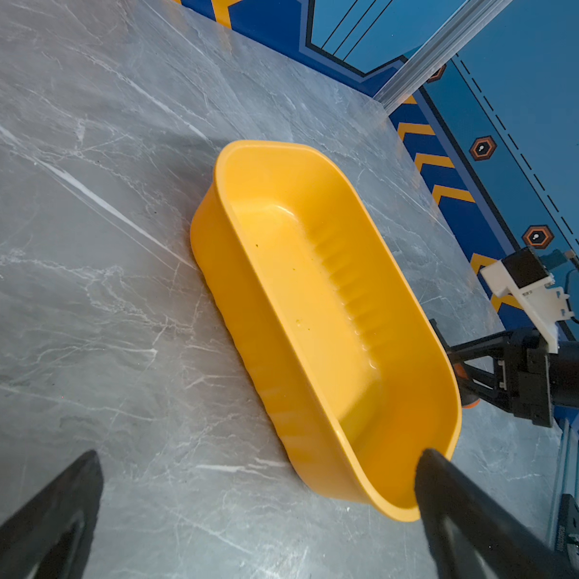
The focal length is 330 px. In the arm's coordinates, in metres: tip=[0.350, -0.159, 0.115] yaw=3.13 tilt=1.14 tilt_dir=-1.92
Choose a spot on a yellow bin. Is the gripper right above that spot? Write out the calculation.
Yellow bin: pixel (310, 280)
Going straight down, the gripper lands at: (141, 486)
Offset right in the picture ≈ 0.130 m
Offset up in the picture ≈ 0.164 m
Picture right, in the arm's axes = (cos(yaw), sin(yaw)) = (cos(3.13), sin(3.13)) = (-1.000, 0.012)
Picture up, in the arm's axes = (-sin(yaw), cos(yaw)) = (-0.012, -1.000)
Move = offset right × picture right + offset up × picture up = 0.130 × (-1.000, 0.012) + 0.164 × (-0.012, -1.000) = (-0.132, -0.162) m
New position = tip + move = (0.350, -0.159) + (-0.132, -0.162) = (0.218, -0.321) m
Distance to move = √((-0.132)² + (-0.162)²) = 0.209 m
Lined up (within 0.02 m)? 0.209 ≥ 0.02, so no
